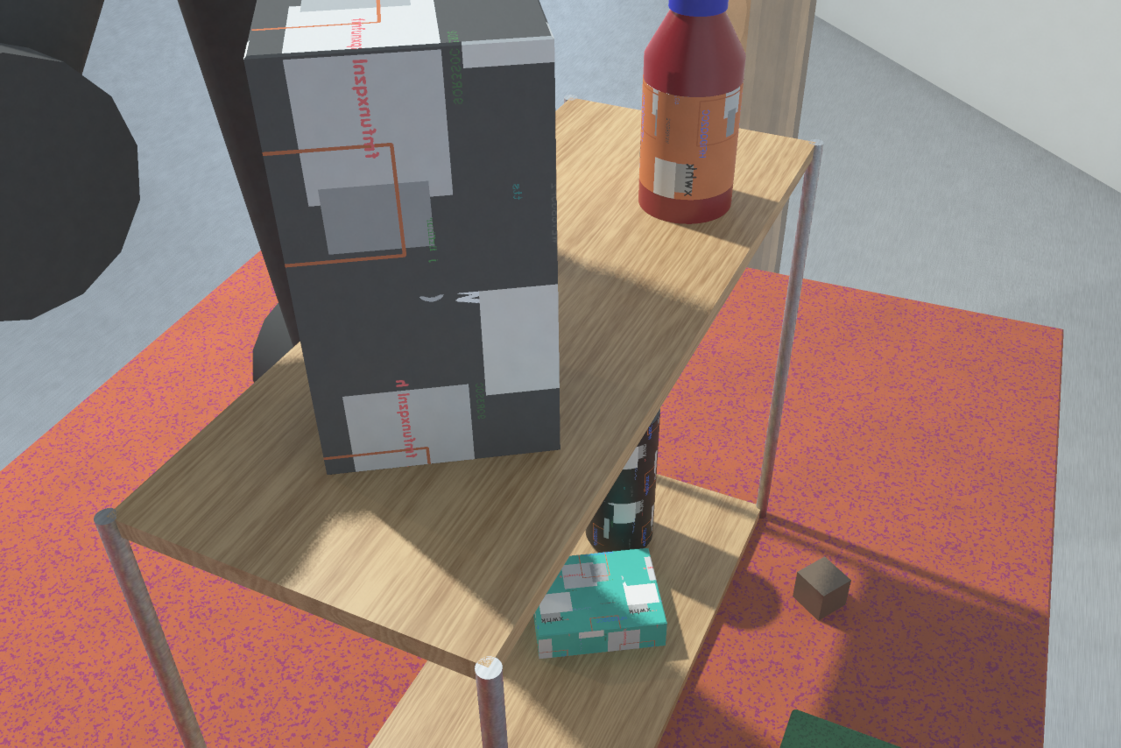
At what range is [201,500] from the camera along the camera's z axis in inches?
16.51

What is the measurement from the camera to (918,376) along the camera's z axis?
100.7 cm

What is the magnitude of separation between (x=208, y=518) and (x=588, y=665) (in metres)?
0.392

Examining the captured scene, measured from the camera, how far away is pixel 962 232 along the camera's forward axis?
113.45 inches

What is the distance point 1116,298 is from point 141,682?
254.8cm

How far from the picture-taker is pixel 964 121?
11.255 feet

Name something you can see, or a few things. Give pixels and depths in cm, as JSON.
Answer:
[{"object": "cube", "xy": [821, 588], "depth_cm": 76.9}]

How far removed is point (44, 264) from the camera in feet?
1.372

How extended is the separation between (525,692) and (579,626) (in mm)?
57

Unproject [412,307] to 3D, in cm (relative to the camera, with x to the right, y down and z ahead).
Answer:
(-5.4, -2.4, 38.6)

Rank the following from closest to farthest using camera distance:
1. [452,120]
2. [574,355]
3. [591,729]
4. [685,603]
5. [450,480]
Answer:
[452,120] → [450,480] → [574,355] → [591,729] → [685,603]

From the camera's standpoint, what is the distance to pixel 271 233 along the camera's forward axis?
62.7 cm

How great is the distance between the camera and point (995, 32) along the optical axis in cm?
334.6

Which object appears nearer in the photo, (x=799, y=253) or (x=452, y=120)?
(x=452, y=120)

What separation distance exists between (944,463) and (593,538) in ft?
1.059

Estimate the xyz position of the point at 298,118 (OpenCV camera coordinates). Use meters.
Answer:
(-0.083, -0.081, 0.336)

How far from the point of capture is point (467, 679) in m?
0.732

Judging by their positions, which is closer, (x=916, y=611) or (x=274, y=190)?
(x=274, y=190)
